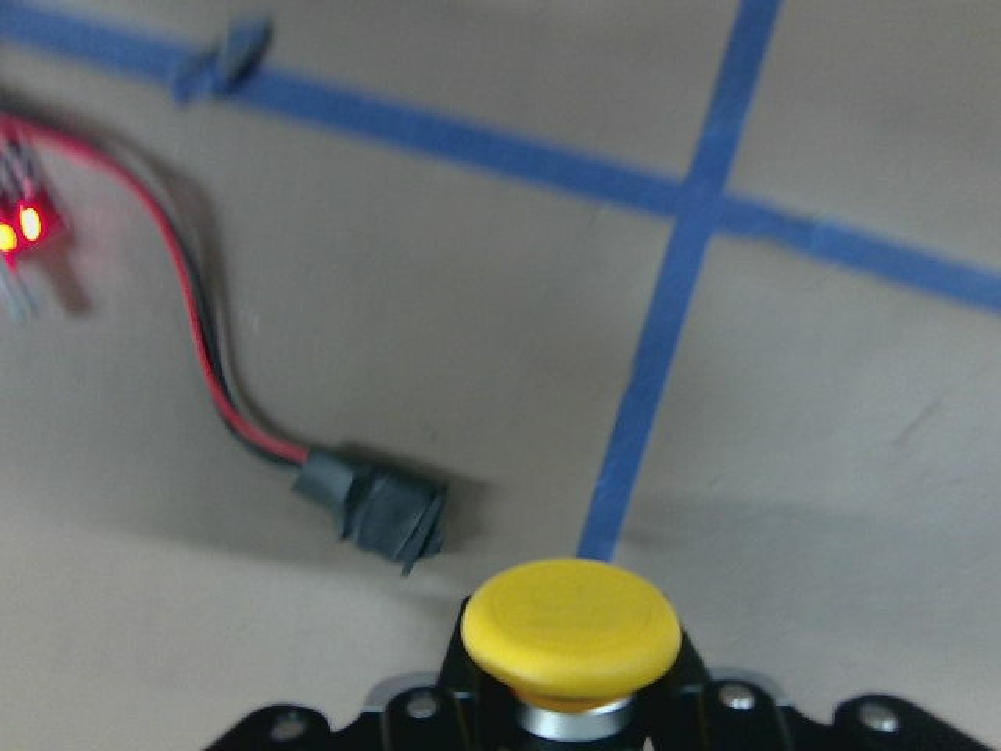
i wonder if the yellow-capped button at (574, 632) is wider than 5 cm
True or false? false
